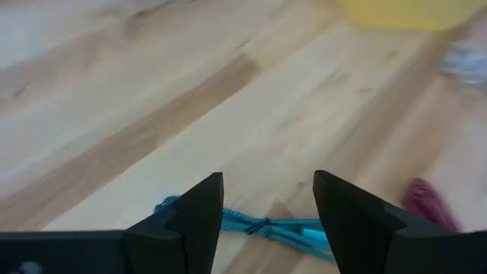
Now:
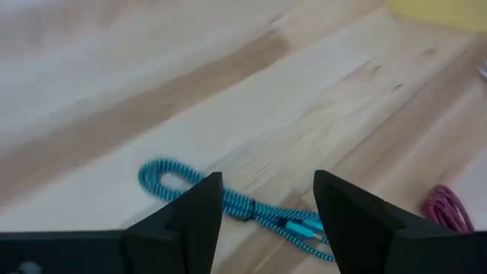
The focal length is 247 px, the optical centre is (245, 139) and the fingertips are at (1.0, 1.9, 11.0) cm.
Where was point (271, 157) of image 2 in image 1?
[254, 172]
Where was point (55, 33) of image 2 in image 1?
[50, 78]
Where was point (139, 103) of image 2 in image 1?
[128, 135]
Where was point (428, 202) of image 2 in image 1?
[408, 196]
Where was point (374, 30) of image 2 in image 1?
[337, 41]
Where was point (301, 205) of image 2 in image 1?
[287, 214]
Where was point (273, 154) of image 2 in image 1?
[256, 169]
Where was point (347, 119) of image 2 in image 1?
[323, 126]
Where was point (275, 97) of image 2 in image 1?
[251, 115]
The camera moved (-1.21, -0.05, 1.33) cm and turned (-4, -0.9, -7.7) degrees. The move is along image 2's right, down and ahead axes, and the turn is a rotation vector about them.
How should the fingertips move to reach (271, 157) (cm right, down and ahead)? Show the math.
Match in image 1: (254, 172)
Lens distortion: small
Without the rotation = (254, 172) rotated by (4, 0.9, 7.7) degrees = (254, 156)
Disparity in x = 254 - 271 = -17 px
Pixels from centre = 254 - 245 = 9 px
Depth = (focal length × move right - pixels from centre × move ahead) / disparity = (247 × (-1.21) - 9 × 1.33) / (-17) = (-298.87 - 11.97) / (-17) = -310.84 / (-17) = 18.3 cm
Right of the camera = (x - centre x) × depth / focal length = (271 - 245) × 18.3 / 247 = 1.9 cm
Down from the camera = (y - centre y) × depth / focal length = (157 - 139) × 18.3 / 247 = 1.3 cm
From the fingertips = (right, down, depth) - fingertips = (1.9, 1.3, 18.3) - (1.0, 1.9, 11.0) = (0.9, -0.6, 7.3) cm
Would the fingertips close on that exact spot? no
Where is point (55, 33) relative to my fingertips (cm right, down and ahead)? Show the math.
Match in image 1: (50, 78)
Lens distortion: small
Without the rotation = (50, 78) rotated by (4, 0.9, 7.7) degrees = (63, 34)
Disparity in x = 63 - 55 = 8 px, too small to triangulate
Depth ≈ 18.9 cm
Right of the camera ≈ -14.7 cm
Down from the camera ≈ -8.2 cm
From the fingertips = (right, down, depth) - fingertips = (-14.7, -8.2, 18.9) - (1.0, 1.9, 11.0) = (-15.7, -10.1, 7.9) cm
Would the fingertips close on that exact spot? no
